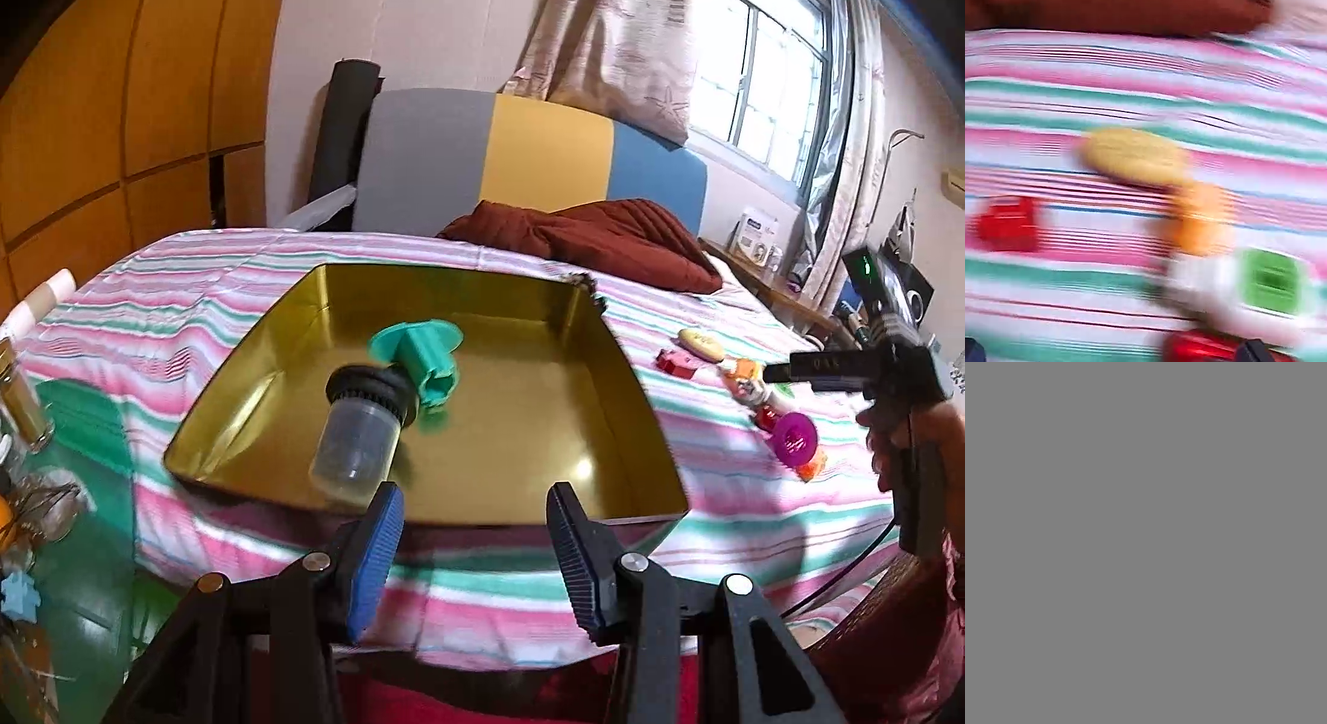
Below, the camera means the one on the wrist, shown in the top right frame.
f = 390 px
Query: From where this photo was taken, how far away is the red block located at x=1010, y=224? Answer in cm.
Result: ~22.4 centimeters
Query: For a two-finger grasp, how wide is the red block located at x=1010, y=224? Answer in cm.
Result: ~4.0 centimeters
